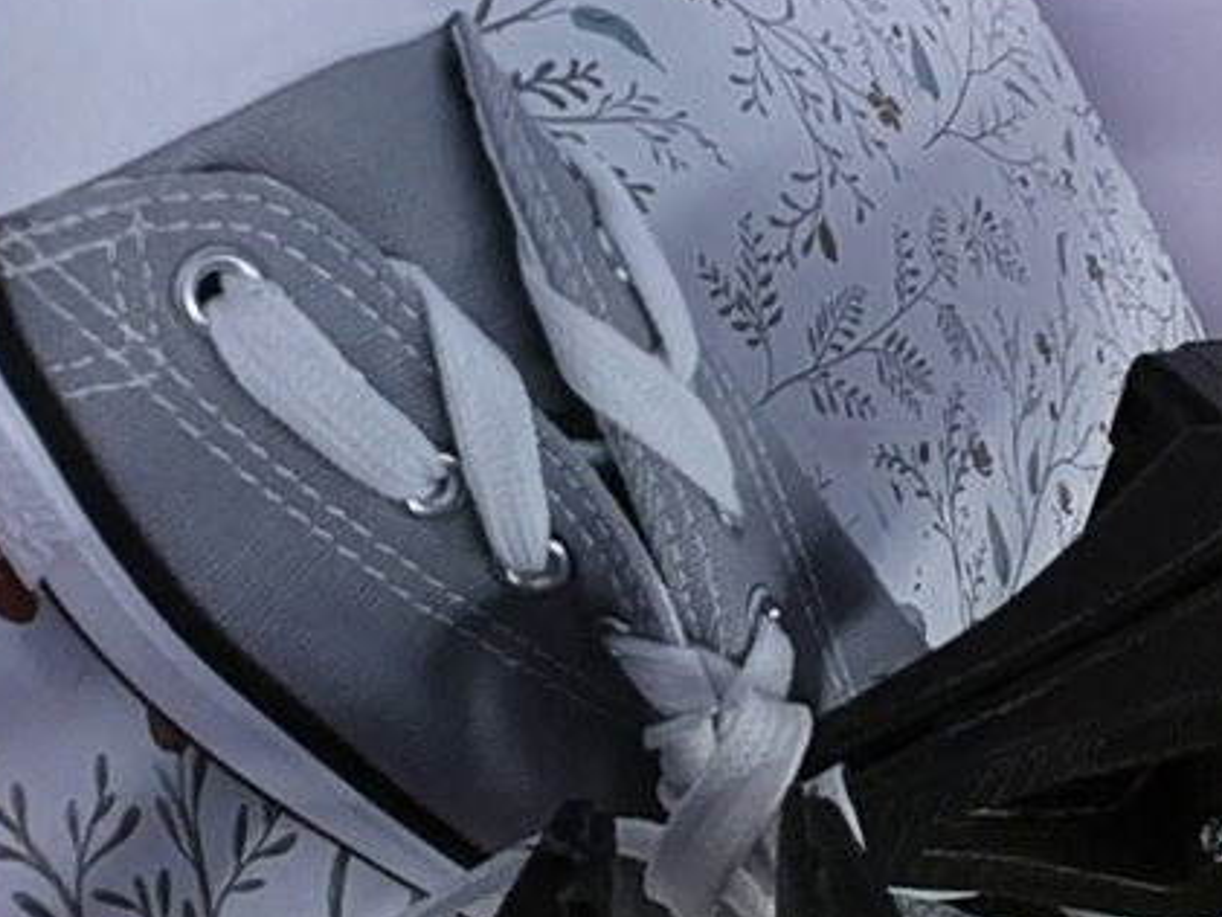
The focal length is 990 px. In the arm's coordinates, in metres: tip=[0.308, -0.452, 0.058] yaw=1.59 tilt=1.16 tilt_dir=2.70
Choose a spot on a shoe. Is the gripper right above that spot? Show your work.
Shoe: at (309, 367)
Spot straight below the gripper: (669, 839)
Offset right in the image ≈ -0.044 m
Offset up in the image ≈ 0.044 m
Image right, in the arm's axes = (cos(yaw), sin(yaw)) = (cos(1.59), sin(1.59)) = (-0.019, 1.000)
Image up, in the arm's axes = (-sin(yaw), cos(yaw)) = (-1.000, -0.019)
Move = offset right · image right + offset up · image up = -0.044 · (-0.019, 1.000) + 0.044 · (-1.000, -0.019) = (-0.043, -0.045) m
New position = tip + move = (0.308, -0.452) + (-0.043, -0.045) = (0.265, -0.497) m
Distance to move = √((-0.043)² + (-0.045)²) = 0.062 m
Lined up (within 0.02 m)? 0.062 ≥ 0.02, so no
